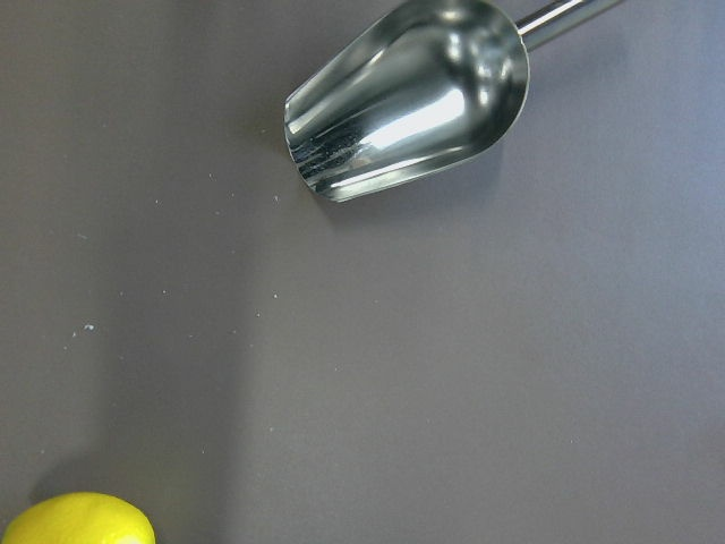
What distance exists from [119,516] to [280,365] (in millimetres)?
132

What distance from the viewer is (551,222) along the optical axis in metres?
0.345

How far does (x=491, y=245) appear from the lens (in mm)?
344

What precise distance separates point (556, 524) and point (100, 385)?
0.316 meters

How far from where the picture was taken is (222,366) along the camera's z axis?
13.37 inches

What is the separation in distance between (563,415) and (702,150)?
0.200 m

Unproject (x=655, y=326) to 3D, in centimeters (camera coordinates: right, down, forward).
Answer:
(19.6, 3.8, 35.1)

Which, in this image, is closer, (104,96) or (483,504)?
(104,96)

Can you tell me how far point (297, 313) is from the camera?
34.0 centimetres

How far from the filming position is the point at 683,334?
0.352 m

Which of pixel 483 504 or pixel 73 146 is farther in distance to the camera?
pixel 483 504

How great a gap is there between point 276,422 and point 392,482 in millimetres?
86

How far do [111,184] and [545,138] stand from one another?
28.0 centimetres

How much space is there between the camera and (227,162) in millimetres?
334

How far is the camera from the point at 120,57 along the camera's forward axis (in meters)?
0.329

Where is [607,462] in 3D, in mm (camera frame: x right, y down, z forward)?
(165, 130, 354)

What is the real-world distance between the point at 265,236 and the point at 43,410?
0.181 meters

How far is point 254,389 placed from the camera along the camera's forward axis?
341mm

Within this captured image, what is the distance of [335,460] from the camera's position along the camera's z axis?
34.5cm

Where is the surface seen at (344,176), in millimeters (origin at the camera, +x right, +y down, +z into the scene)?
(-12, -58, 320)
